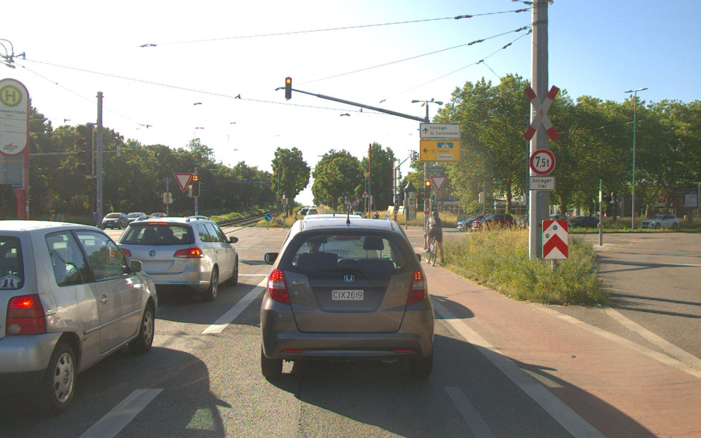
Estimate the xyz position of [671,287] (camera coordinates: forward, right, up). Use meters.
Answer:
(14.92, 7.55, -1.55)

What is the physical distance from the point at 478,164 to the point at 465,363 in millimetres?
72895

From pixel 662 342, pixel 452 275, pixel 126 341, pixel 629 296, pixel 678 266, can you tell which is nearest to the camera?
pixel 126 341

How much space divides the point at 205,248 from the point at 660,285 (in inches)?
433

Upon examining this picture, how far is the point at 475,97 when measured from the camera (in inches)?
2996

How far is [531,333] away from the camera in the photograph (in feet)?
28.6

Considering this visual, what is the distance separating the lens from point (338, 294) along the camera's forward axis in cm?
581

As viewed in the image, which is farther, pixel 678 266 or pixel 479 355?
pixel 678 266

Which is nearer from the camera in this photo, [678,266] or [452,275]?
[452,275]

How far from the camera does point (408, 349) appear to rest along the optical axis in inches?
227

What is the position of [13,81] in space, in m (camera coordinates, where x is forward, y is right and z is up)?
(10.24, -5.41, 2.11)

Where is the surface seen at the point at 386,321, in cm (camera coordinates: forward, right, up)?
(580, 32, -90)

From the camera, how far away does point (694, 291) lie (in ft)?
46.9

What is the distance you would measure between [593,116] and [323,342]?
266ft

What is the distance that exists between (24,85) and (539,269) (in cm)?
1003

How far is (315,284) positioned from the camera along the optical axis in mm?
5715

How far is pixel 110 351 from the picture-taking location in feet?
19.4

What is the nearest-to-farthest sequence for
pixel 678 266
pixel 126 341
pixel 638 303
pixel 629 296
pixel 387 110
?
1. pixel 126 341
2. pixel 638 303
3. pixel 629 296
4. pixel 678 266
5. pixel 387 110

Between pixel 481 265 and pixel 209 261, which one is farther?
pixel 481 265

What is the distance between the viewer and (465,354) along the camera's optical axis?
7.37 metres

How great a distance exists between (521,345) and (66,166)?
78048 millimetres

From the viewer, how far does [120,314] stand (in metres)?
6.10

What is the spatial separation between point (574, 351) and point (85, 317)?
5398 millimetres
